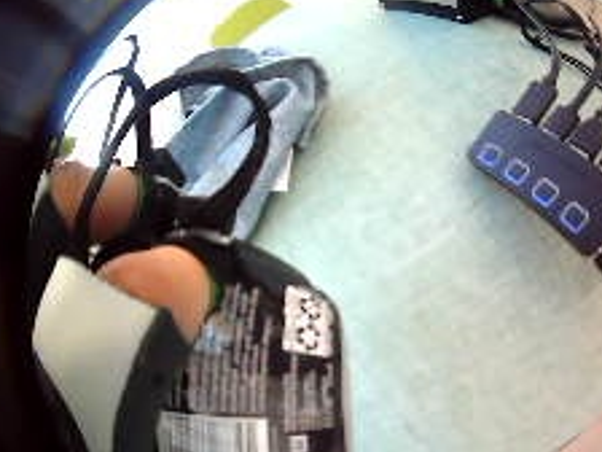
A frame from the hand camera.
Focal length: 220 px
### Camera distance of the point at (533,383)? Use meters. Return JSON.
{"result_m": 0.051}

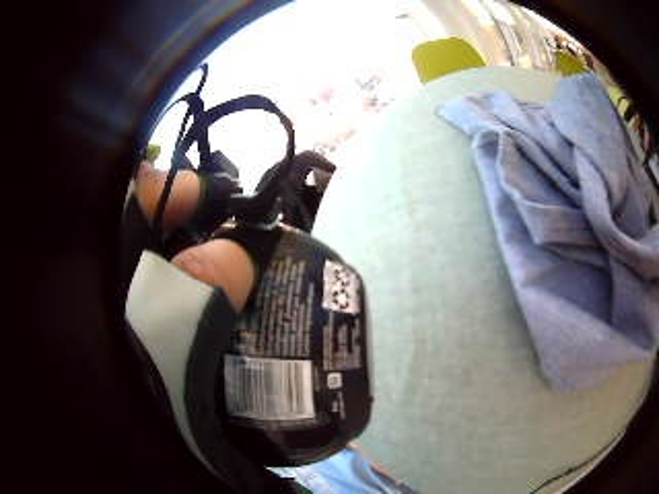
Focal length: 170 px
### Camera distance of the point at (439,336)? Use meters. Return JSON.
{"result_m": 0.133}

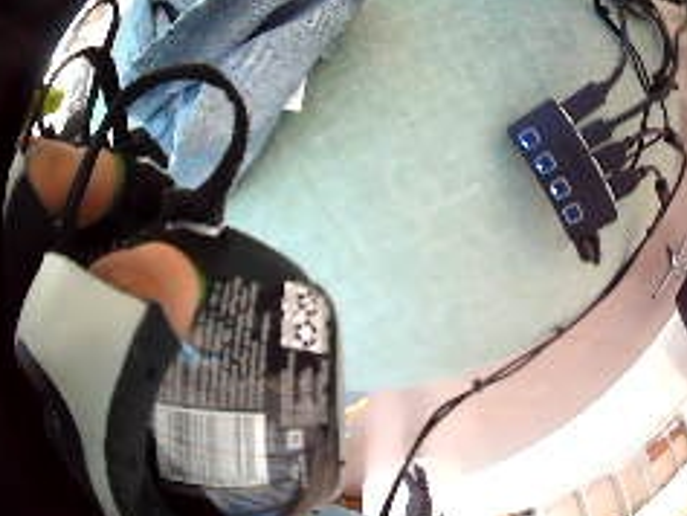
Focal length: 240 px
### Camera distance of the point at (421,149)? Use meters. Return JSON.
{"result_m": 0.139}

